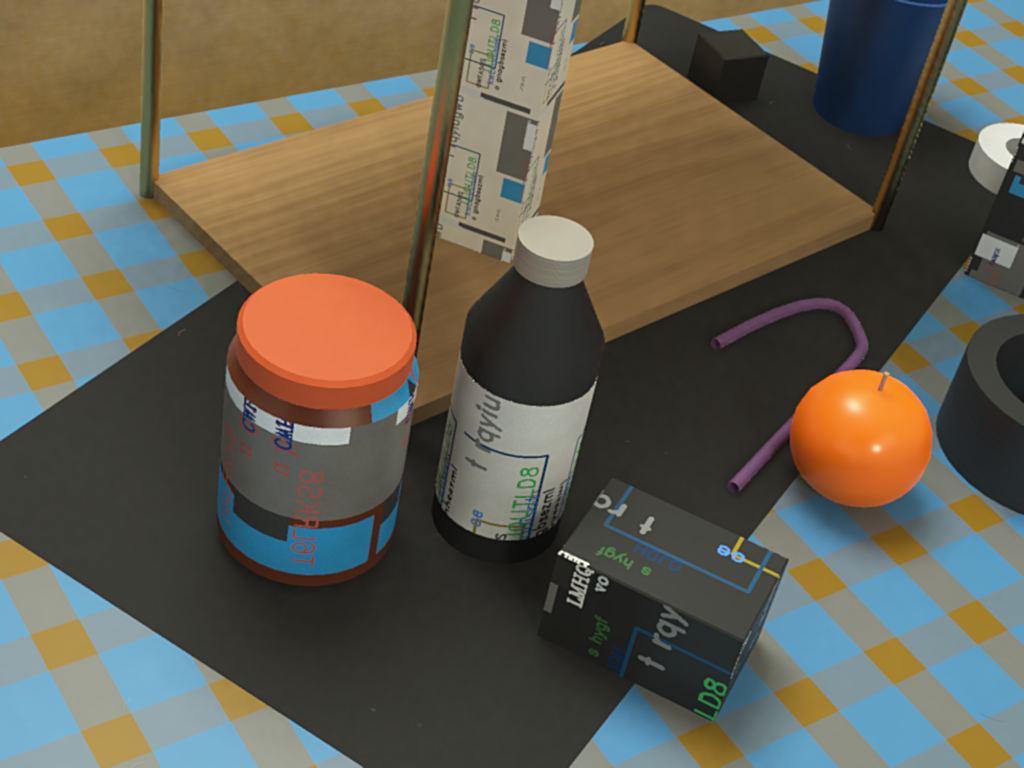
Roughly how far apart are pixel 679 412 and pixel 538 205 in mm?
148

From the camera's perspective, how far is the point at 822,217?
95.9cm

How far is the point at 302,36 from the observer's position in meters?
1.316

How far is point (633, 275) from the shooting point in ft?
2.903

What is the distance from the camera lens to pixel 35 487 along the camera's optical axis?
71.2 centimetres

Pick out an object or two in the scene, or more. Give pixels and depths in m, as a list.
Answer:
- jar (315,428): 0.629 m
- bottle (520,399): 0.661 m

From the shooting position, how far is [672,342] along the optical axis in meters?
0.863

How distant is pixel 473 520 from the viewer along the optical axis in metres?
0.709

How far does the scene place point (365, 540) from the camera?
683mm

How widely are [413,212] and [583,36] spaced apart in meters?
0.644

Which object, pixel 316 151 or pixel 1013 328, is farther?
pixel 316 151

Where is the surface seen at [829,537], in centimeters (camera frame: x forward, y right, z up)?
(76.9, 14.8, -7.2)

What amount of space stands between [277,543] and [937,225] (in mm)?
503

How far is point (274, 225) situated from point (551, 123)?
0.155m

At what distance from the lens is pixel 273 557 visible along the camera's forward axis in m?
0.677

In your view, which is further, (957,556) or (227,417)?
(957,556)

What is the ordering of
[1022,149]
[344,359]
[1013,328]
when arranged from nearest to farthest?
[344,359] → [1013,328] → [1022,149]

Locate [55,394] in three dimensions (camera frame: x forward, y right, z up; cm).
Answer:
(75.9, -21.0, -0.5)
